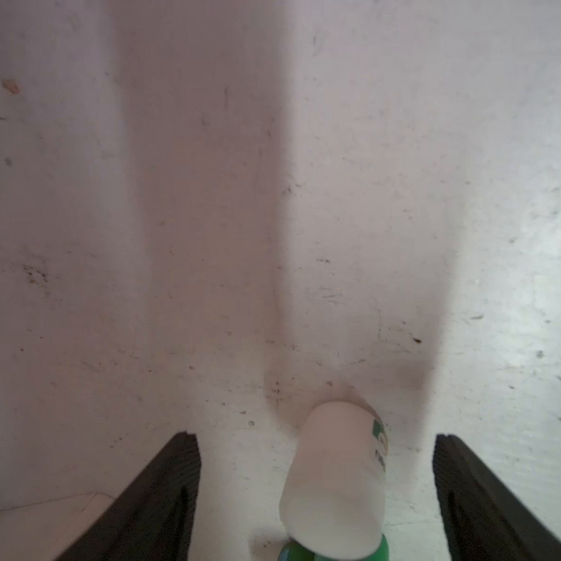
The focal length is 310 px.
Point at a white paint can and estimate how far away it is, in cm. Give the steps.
Pixel: (334, 486)
Opposite edges: (285, 481), (384, 480)
Span in the image = √((384 - 285)² + (481 - 480)²) = 99 px
Real span ≈ 3.1 cm
Depth = focal length · real span / span in the image = 310 · 3.1 / 99 = 9.7 cm
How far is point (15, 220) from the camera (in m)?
0.124
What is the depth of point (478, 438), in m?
0.113
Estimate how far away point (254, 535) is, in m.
0.171
